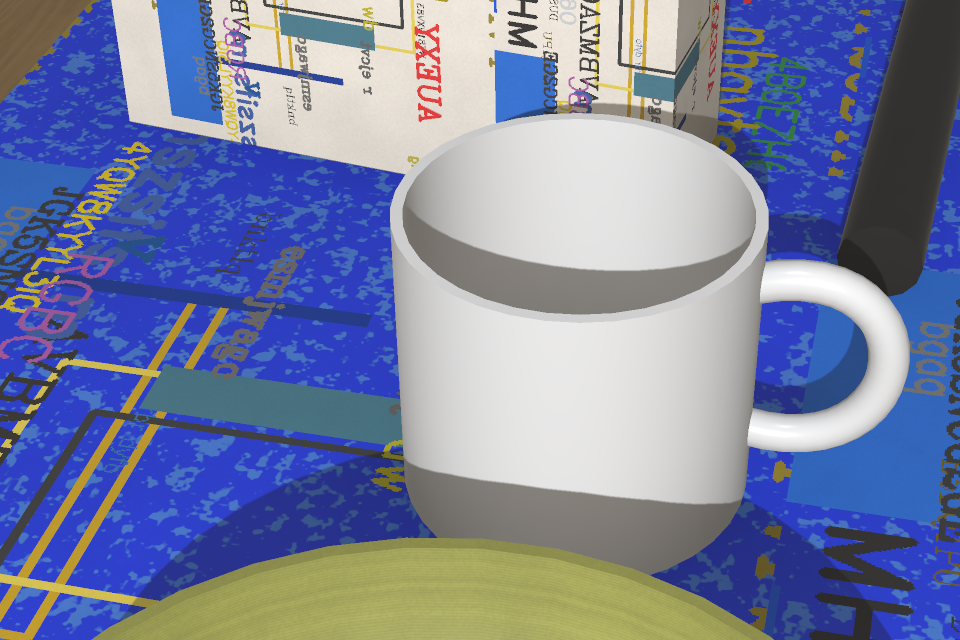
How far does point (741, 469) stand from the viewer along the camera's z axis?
47.3cm

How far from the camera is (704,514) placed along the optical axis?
0.46 meters

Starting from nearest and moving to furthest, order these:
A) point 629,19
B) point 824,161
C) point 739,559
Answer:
point 739,559 → point 629,19 → point 824,161

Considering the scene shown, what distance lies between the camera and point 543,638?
0.39 metres

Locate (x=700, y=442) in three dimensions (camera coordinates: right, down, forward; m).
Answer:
(0.052, 0.029, 0.445)

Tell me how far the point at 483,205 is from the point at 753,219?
7.6 centimetres

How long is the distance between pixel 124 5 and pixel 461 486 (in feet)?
0.79

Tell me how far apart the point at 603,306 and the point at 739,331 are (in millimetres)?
84

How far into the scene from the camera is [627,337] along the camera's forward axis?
415mm

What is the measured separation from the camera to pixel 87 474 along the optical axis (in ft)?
1.63

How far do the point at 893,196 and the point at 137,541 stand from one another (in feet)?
0.79

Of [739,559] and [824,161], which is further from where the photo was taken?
[824,161]

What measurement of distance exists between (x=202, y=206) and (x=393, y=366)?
106 millimetres

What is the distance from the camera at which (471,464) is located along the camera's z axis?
1.470 ft

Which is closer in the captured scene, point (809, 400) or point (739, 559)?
point (739, 559)

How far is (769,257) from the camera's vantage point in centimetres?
57.1

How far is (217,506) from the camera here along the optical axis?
486 millimetres

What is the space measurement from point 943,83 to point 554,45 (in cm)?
13.6

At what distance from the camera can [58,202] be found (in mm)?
603

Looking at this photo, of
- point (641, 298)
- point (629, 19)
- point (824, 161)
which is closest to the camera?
point (641, 298)

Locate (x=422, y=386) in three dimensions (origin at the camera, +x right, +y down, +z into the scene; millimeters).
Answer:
(-14, 16, 449)

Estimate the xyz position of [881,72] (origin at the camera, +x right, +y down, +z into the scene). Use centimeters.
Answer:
(14.2, -8.7, 66.1)
